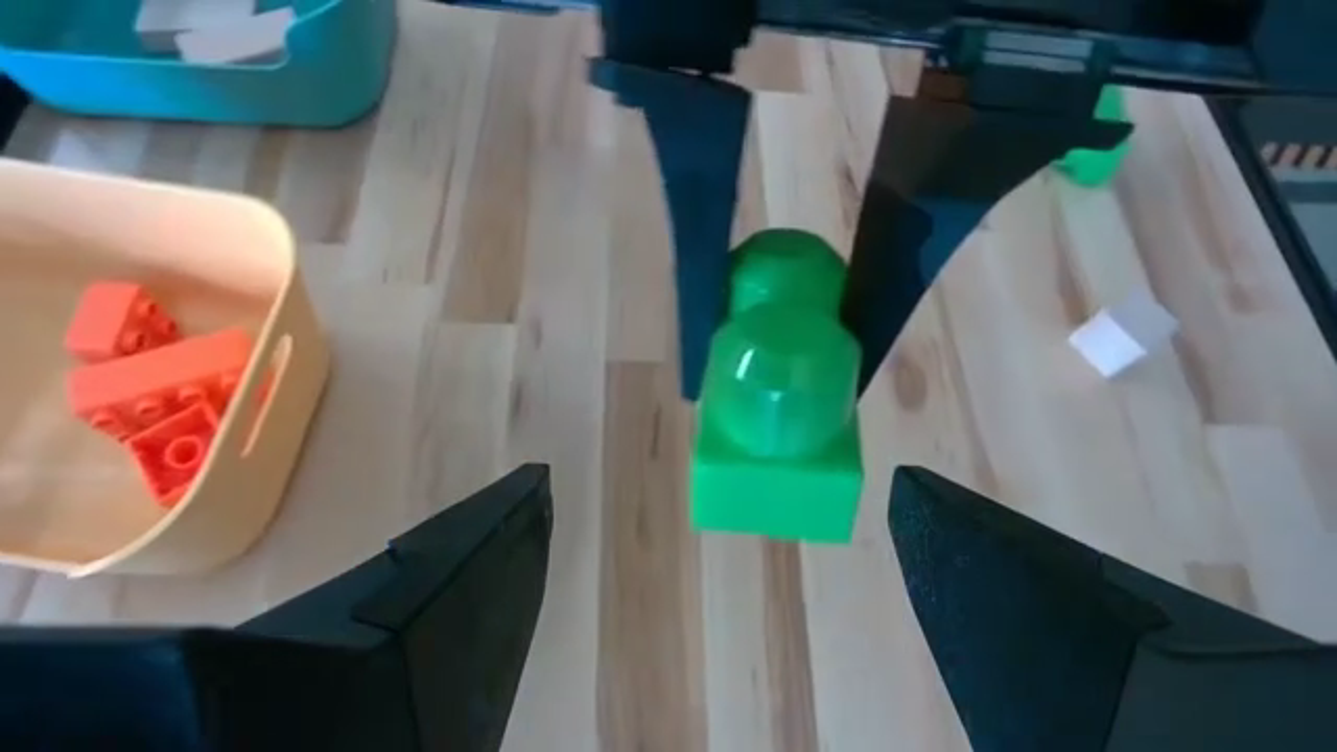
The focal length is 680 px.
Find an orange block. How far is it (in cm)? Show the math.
Pixel: (128, 393)
Edge pixels: (154, 349), (170, 414)
Apparent size = √((170 − 154)² + (414 − 349)²) = 67 px
Real size ≈ 2.8 cm
Distance from the camera = focal length × real size / apparent size = 680 × 2.8 / 67 = 28.4 cm
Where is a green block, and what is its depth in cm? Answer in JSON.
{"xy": [1089, 166], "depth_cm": 40.4}
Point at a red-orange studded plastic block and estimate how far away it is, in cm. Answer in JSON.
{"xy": [170, 448], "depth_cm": 27.1}
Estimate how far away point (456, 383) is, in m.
0.32
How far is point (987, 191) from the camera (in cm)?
13.4
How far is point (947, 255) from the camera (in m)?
0.14
